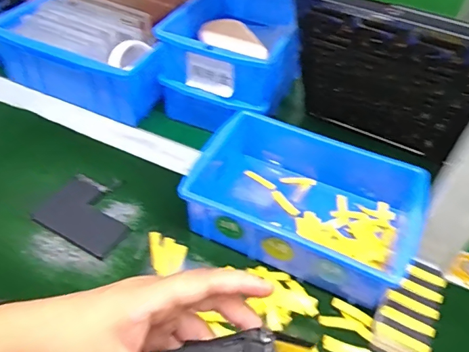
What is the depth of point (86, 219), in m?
0.42
